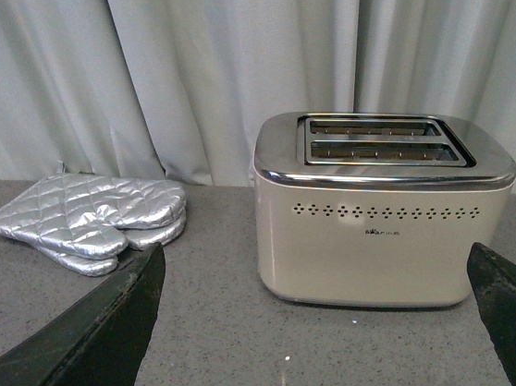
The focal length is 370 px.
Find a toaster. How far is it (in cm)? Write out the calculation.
Location: (375, 204)
Opposite edges: (256, 208), (501, 212)
Size in pixels = √((501 - 256)² + (212 - 208)²) = 245 px
Real size ≈ 22.8 cm
Depth = focal length × real size / size in pixels = 370 × 22.8 / 245 = 34.4 cm
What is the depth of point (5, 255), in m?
0.492
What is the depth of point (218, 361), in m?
0.361
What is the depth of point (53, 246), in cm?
46.7
